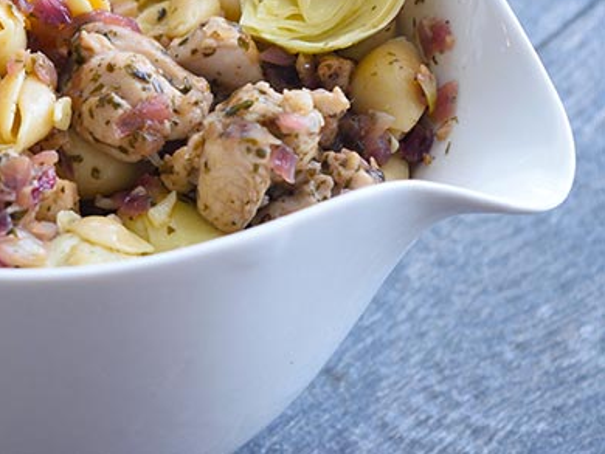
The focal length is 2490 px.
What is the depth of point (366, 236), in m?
0.488
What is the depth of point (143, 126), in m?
0.521
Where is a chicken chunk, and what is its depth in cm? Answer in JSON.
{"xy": [132, 93], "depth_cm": 52.2}
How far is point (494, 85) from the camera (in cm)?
52.8
